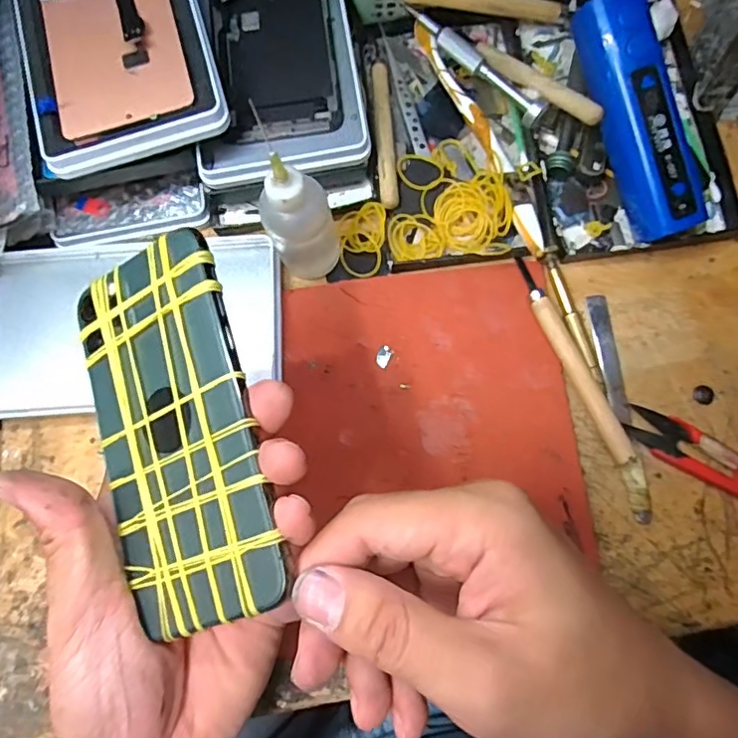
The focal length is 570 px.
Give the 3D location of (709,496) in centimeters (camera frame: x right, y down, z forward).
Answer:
(18.3, 6.9, 30.7)

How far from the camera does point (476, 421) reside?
12.63 inches

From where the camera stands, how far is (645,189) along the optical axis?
31.4cm

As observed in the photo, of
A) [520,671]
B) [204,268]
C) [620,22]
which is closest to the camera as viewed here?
[520,671]

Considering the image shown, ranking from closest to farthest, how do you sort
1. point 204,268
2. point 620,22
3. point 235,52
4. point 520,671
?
point 520,671
point 204,268
point 620,22
point 235,52

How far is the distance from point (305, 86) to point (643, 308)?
0.24m

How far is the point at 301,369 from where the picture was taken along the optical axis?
1.096 ft

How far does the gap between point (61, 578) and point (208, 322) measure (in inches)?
4.00

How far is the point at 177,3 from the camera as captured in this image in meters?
0.32

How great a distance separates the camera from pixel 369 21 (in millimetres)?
373

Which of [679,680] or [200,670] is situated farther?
[200,670]

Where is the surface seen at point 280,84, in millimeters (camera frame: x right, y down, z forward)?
(-53, -171, 344)

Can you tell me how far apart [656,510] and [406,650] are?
0.20m

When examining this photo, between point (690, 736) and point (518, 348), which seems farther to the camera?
point (518, 348)

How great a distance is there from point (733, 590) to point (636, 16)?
0.30 meters

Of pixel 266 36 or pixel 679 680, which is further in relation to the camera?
pixel 266 36

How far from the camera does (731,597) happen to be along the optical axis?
296 millimetres

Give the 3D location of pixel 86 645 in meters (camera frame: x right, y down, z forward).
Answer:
(-0.096, 0.093, 0.194)

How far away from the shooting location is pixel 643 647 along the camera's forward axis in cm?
17.7

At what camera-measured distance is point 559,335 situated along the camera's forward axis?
318mm

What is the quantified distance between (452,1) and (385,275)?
0.17 m

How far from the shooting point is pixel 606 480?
314 mm

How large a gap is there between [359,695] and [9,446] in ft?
0.87
